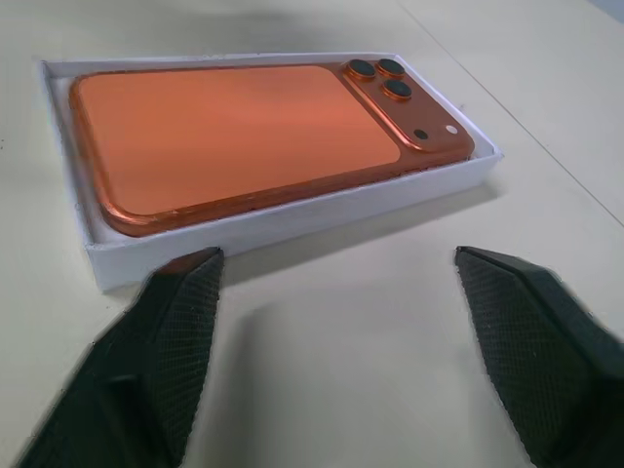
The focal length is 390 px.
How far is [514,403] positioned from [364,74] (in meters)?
0.166

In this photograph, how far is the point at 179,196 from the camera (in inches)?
4.55

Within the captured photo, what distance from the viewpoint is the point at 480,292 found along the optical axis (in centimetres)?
9.0

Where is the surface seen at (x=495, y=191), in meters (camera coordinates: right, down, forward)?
(0.098, -0.022, 0.200)

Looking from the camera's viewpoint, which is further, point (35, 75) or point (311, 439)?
point (35, 75)

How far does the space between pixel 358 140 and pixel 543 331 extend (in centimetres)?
11.3

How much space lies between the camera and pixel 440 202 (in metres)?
0.185

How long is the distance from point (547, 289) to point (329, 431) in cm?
6.7

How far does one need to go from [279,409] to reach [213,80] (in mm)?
131

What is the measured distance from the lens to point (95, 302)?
0.368 ft

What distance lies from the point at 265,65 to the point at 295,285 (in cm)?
11.6

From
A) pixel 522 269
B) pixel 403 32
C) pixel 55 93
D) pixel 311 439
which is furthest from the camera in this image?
pixel 403 32

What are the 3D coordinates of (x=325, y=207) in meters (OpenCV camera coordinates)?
(0.006, -0.010, 0.139)

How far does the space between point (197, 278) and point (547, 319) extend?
0.218 feet

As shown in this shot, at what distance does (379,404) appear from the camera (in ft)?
0.364

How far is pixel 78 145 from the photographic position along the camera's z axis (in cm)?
12.7

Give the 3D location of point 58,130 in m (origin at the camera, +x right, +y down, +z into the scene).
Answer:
(-0.085, -0.036, 0.131)

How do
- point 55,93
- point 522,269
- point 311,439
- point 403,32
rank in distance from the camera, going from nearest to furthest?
point 522,269 < point 311,439 < point 55,93 < point 403,32

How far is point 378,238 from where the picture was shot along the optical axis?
157 mm

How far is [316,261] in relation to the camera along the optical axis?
5.56 inches

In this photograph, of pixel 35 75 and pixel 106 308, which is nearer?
pixel 106 308

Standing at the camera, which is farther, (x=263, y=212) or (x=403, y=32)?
(x=403, y=32)

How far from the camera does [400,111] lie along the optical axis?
186 mm
